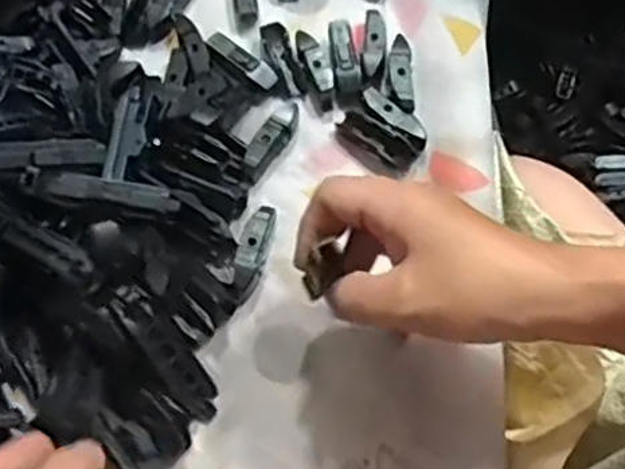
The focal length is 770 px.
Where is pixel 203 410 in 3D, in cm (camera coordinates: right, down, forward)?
(-5.4, 8.9, 39.5)

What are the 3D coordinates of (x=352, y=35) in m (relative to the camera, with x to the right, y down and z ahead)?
(0.026, -0.125, 0.480)

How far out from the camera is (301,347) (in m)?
0.410

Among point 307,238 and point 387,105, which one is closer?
point 307,238

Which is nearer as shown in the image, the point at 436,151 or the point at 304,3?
the point at 436,151

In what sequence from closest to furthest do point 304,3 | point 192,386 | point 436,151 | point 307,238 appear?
1. point 307,238
2. point 192,386
3. point 436,151
4. point 304,3

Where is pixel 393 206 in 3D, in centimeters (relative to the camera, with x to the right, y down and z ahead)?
(3.4, -1.2, 31.9)

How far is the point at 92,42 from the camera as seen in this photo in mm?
488

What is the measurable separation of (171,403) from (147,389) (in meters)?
0.014

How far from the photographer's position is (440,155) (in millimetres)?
442

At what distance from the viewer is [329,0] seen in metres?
0.502

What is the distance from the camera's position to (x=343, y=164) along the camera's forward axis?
44.9 centimetres

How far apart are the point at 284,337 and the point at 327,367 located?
28 millimetres

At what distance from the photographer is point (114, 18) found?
1.614 feet

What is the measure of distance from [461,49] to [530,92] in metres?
0.471

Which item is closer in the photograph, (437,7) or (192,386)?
(192,386)

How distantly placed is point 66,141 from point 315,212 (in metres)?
0.154

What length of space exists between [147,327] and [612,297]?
0.220 metres

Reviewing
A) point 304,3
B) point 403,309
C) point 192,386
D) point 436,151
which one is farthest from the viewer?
point 304,3

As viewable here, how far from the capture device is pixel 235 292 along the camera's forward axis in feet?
1.360

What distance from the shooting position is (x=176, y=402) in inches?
15.38

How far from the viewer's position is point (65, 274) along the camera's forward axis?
38.1cm

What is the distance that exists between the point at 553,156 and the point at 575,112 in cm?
6.0
